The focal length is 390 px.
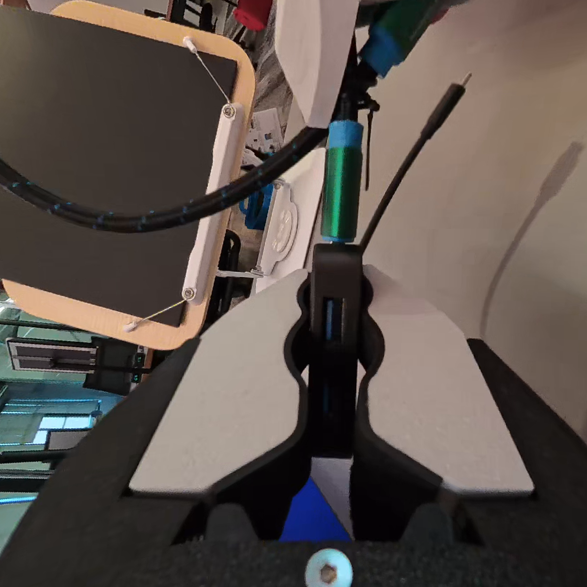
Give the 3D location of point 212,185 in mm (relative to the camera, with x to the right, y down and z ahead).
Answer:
(-79, -110, 412)

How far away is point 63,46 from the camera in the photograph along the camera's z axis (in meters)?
0.448

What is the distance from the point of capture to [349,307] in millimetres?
100

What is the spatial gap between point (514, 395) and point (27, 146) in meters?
0.545

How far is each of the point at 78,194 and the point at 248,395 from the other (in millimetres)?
454

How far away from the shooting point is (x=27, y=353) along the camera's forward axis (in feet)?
5.819

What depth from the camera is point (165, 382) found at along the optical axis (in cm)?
8.5

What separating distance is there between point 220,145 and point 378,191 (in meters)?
0.166

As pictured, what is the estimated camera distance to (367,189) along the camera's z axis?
15.30 inches

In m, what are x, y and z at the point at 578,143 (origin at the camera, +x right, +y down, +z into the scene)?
(0.154, -0.081, 0.197)

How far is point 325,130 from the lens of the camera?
0.386ft

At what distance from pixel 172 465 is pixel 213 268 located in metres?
0.385

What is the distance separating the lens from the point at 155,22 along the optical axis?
43.0 cm

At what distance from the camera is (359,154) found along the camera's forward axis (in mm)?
108

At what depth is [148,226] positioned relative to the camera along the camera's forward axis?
0.422 ft

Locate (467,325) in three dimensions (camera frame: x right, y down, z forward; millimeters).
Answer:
(115, 20, 244)
